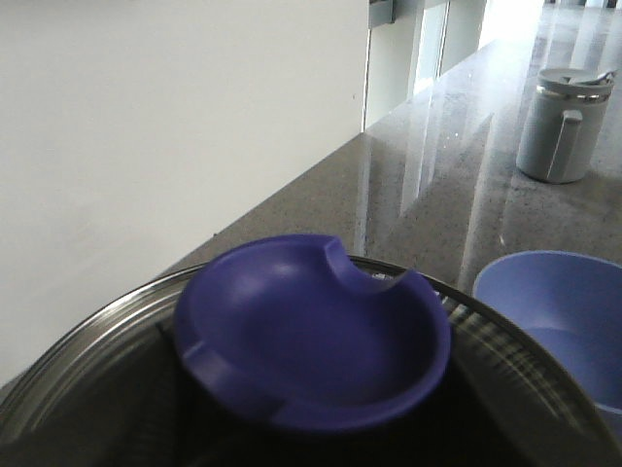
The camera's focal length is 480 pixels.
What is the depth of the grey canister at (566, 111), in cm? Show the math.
Real size ≈ 14.3 cm
Opposite edges: (548, 182), (578, 69)
Size in pixels = √((578 − 548)² + (182 − 69)²) = 117 px
Distance = focal length × real size ÷ size in pixels = 480 × 14.3 ÷ 117 = 58.7 cm
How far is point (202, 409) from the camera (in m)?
0.115
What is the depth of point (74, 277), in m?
0.365
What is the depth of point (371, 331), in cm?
11.3
